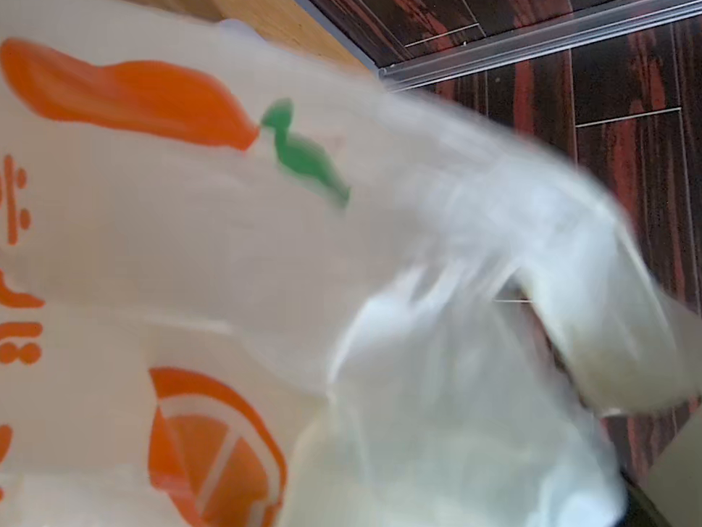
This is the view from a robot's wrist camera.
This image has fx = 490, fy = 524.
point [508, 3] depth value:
68.7 cm
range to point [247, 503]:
9.9 cm
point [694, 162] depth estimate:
68.5 cm
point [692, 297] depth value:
67.3 cm
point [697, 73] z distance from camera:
69.3 cm
